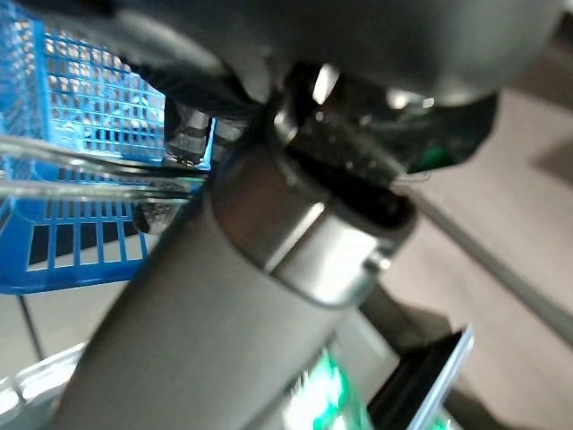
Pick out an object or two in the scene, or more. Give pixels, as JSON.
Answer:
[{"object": "blue basket mesh", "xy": [80, 116]}]

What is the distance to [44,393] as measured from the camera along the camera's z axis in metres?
0.36
